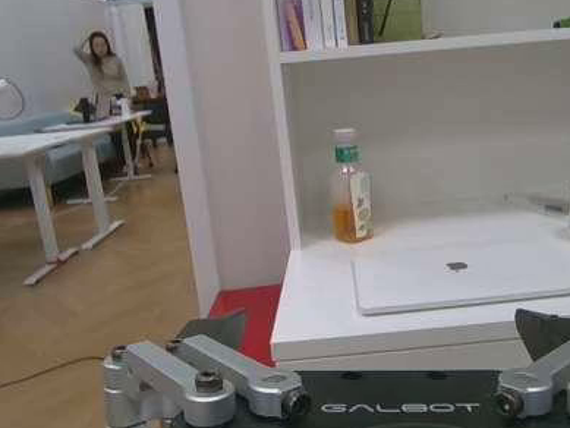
Looking from the camera, how much further away is pixel <394, 186> than pixel <333, 35>? Answer in a sentence.
Compared with pixel <333, 35>, pixel <394, 186> is farther from the lens by 25.1 centimetres.
Quick one: depth of pixel <37, 88>? Answer in a sentence.
Pixel <37, 88> has a depth from the camera of 600.2 centimetres.
Camera distance of pixel <435, 233>? Answer in a sentence.
The distance between the lens and pixel <435, 233> is 103.3 centimetres.
How far does pixel <435, 233> sit from pixel <333, 35>? Answer in a sentence.
Pixel <333, 35> and pixel <435, 233> are 39.8 centimetres apart.
Pixel <387, 79>: less than 220 centimetres from camera? Write 1 for yes and 0 for no.
1
Compute the depth of pixel <462, 81> in camera coordinates. Answer in a sentence.
The z-distance from the camera to pixel <462, 81> is 115.8 centimetres.
